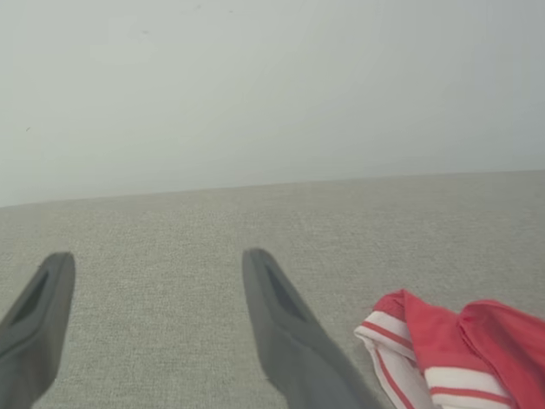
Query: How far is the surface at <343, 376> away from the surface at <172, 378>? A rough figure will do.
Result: Around 8 in
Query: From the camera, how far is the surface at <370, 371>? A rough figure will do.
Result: Around 10 in
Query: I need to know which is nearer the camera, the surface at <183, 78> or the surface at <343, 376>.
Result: The surface at <343, 376>
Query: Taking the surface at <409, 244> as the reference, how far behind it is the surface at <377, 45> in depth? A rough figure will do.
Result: Around 10 in
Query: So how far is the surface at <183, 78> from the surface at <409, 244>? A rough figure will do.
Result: Around 16 in
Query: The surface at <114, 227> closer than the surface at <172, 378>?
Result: No
